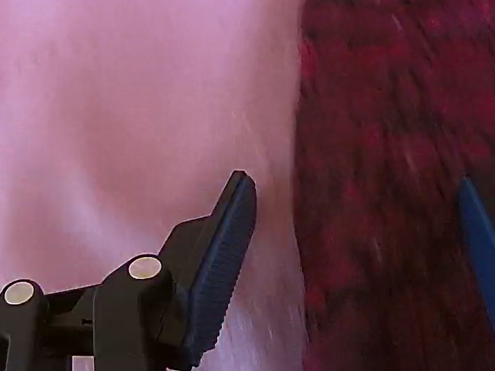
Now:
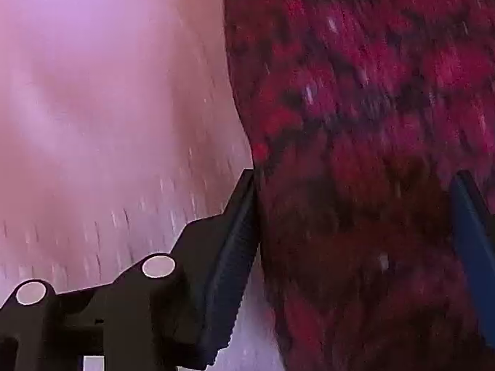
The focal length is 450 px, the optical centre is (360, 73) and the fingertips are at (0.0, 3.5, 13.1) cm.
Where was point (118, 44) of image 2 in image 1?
[174, 138]
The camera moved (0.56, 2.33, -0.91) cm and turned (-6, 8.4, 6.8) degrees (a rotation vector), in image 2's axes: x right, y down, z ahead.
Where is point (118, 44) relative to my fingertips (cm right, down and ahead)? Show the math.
Same point in image 1: (174, 138)
Lens distortion: too large to triangulate
Depth ≈ 12.5 cm
Right of the camera ≈ -7.5 cm
Down from the camera ≈ -0.9 cm
Offset = (right, down, depth) - fingertips = (-7.5, -0.9, 12.5) - (0.0, 3.5, 13.1) = (-7.5, -4.4, -0.6) cm
Between the fingers? no
